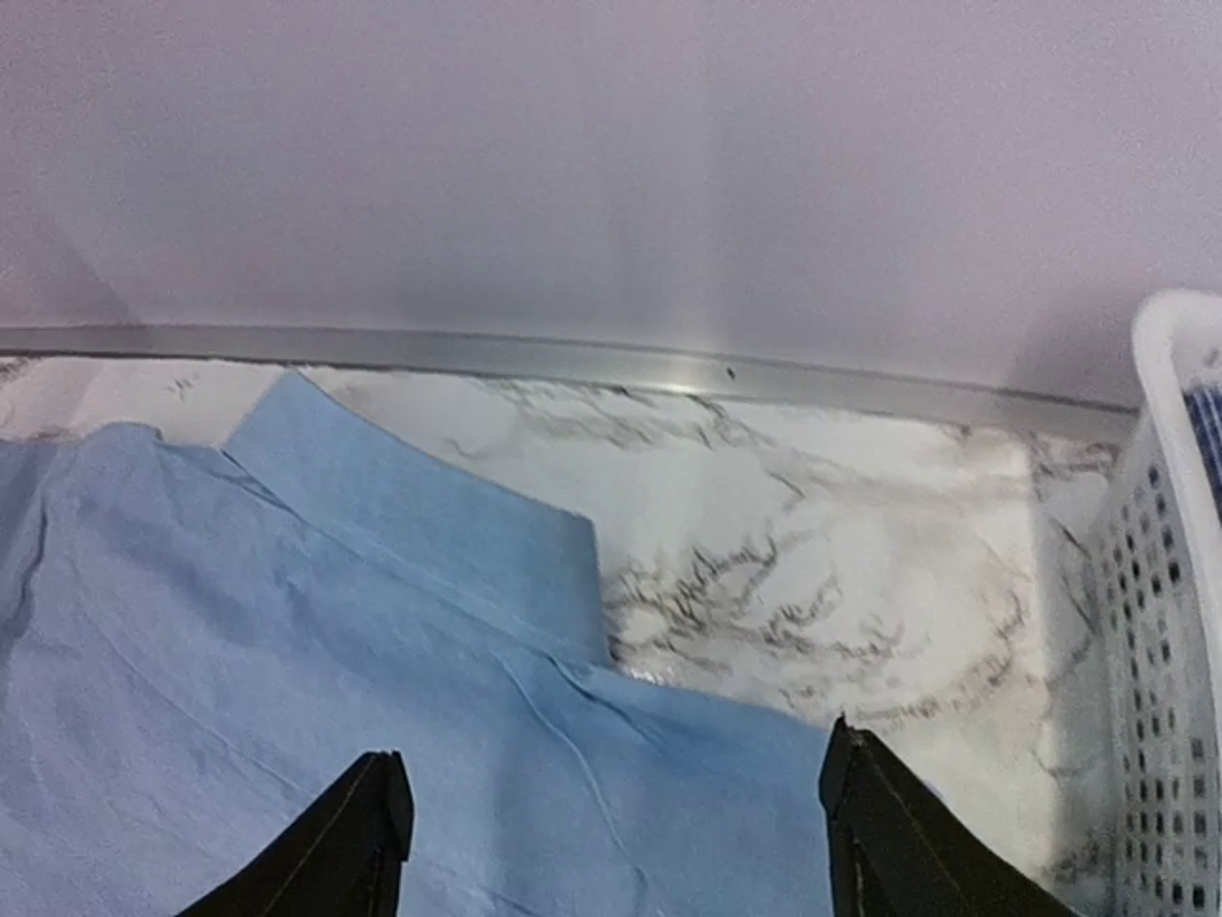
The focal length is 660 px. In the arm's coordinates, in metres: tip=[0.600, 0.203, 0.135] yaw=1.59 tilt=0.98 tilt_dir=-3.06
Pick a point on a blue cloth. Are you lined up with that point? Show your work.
Blue cloth: pixel (243, 616)
Spot straight below the gripper: (632, 792)
Offset right in the image ≈ -0.154 m
Offset up in the image ≈ 0.059 m
Image right, in the arm's axes = (cos(yaw), sin(yaw)) = (cos(1.59), sin(1.59)) = (-0.019, 1.000)
Image up, in the arm's axes = (-sin(yaw), cos(yaw)) = (-1.000, -0.019)
Move = offset right · image right + offset up · image up = -0.154 · (-0.019, 1.000) + 0.059 · (-1.000, -0.019) = (-0.056, -0.155) m
Goal = tip + move = (0.600, 0.203) + (-0.056, -0.155) = (0.544, 0.048) m
Length of the move = √((-0.056)² + (-0.155)²) = 0.165 m
Lined up (within 0.02 m)? 0.165 ≥ 0.02, so no
